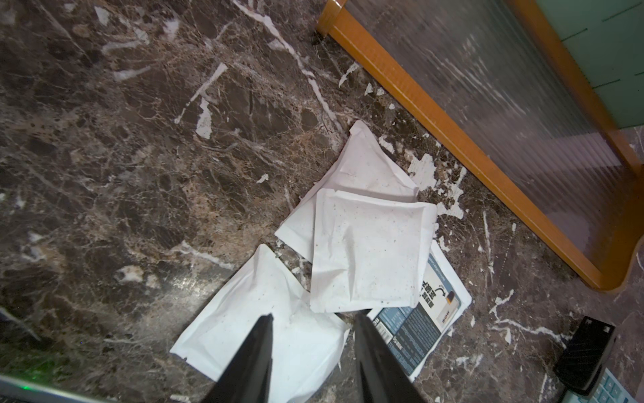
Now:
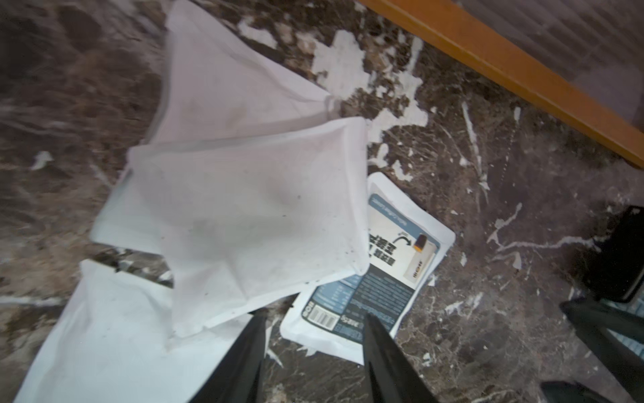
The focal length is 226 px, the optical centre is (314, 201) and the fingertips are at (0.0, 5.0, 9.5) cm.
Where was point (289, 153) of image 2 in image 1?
[396, 214]
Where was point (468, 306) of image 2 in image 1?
[471, 363]
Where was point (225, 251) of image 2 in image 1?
[349, 262]
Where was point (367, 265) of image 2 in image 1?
[417, 302]
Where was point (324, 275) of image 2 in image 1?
[393, 299]
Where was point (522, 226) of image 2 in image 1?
[513, 308]
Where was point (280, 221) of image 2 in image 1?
[382, 252]
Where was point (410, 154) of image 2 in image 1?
[450, 234]
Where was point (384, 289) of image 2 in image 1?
[423, 325]
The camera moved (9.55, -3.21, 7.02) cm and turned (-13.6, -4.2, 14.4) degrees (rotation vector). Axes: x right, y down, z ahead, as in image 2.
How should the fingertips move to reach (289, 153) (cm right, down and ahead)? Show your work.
Same point in image 1: (396, 214)
Lens distortion: small
With the camera's turn undone = (396, 214) rotated by (13.6, 4.2, -14.4) degrees = (411, 136)
Parallax in x = 411 - 289 = 122 px
Pixels from centre = 411 - 314 = 97 px
Depth = (focal length * move right - pixels from centre * move ahead) / parallax = (226 * 9.55 - 97 * 7.02) / 122 = (2158.3 - 680.94) / 122 = 1477.36 / 122 = 12.1 cm
Right of the camera: about -1.4 cm
Down from the camera: about -2.4 cm
Offset = (right, down, depth) - fingertips = (-1.4, -2.4, 12.1) - (0.0, 5.0, 9.5) = (-1.4, -7.4, 2.6) cm
Would the fingertips close on that exact spot? no
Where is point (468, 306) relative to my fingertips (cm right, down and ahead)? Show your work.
Same point in image 1: (471, 363)
Lens distortion: small, but non-square pixels can throw off triangulation
Depth by eye: about 21.4 cm
Right of the camera: about 14.6 cm
Down from the camera: about 9.4 cm
Offset = (right, down, depth) - fingertips = (14.6, 9.4, 21.4) - (0.0, 5.0, 9.5) = (14.6, 4.4, 11.9) cm
Would the fingertips close on that exact spot? no
